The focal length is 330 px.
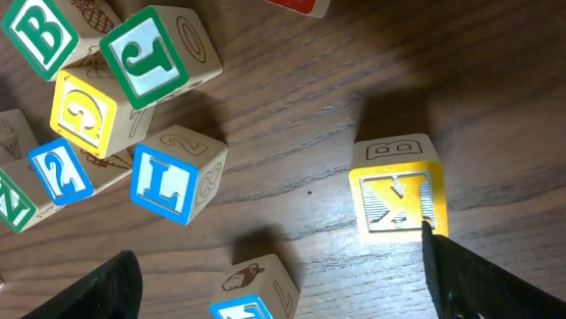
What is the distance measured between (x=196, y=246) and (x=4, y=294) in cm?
19.8

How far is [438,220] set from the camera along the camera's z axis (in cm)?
11.3

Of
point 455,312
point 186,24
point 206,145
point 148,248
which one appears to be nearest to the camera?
point 455,312

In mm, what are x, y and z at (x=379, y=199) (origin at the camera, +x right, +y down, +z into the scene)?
(33, 14, 116)

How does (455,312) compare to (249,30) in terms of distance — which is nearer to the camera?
(455,312)

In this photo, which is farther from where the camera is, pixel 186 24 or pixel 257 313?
pixel 257 313

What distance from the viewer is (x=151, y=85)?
0.123m

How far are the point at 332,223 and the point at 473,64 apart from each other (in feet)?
0.290

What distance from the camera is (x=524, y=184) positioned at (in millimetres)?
131

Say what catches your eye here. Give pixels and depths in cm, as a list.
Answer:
- yellow cube (398, 199): 11.4 cm
- blue-faced cube (256, 296): 14.8 cm

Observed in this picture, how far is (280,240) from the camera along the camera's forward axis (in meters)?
0.170

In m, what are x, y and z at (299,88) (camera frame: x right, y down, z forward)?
(0.007, -0.030, 0.140)

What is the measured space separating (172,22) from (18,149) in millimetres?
131

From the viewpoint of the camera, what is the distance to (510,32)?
4.48 inches

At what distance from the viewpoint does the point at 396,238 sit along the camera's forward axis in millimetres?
120

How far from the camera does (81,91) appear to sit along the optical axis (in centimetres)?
13.2

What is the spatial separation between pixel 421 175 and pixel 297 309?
114mm

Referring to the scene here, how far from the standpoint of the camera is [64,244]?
217 millimetres
